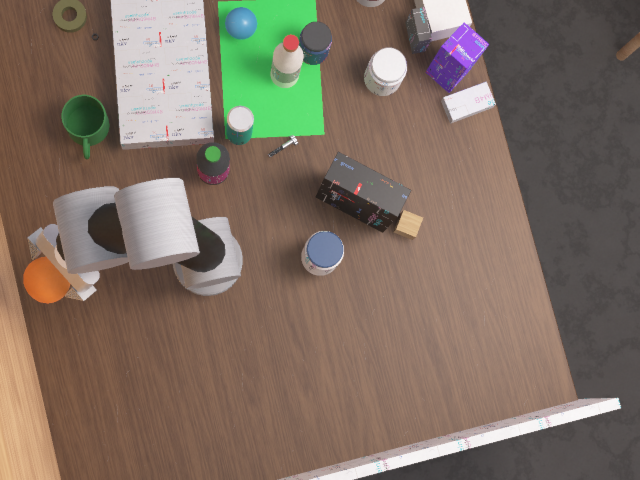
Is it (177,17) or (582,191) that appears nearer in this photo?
(177,17)

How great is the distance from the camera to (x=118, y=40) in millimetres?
2547

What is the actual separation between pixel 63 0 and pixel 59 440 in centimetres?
90.0

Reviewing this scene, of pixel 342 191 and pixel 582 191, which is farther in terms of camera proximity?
pixel 582 191

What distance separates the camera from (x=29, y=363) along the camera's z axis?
7.979 feet

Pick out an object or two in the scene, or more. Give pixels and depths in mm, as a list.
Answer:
- jar [322, 253]: 2449 mm

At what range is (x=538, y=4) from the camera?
334.0 cm

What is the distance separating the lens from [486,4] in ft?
10.920

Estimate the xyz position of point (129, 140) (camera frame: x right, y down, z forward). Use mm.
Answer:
(-384, -200, 2521)

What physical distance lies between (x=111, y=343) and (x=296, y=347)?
1.225 feet

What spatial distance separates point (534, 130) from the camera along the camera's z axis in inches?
129.62

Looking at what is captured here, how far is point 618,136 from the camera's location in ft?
10.856

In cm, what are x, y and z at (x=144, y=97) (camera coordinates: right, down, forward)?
(-35.6, -28.9, 253.5)

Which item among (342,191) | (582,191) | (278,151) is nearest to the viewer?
(342,191)

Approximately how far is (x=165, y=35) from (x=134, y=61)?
8.3cm

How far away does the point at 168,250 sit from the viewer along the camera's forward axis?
6.123 feet

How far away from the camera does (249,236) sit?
8.442 feet

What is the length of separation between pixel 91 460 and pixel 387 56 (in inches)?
39.51
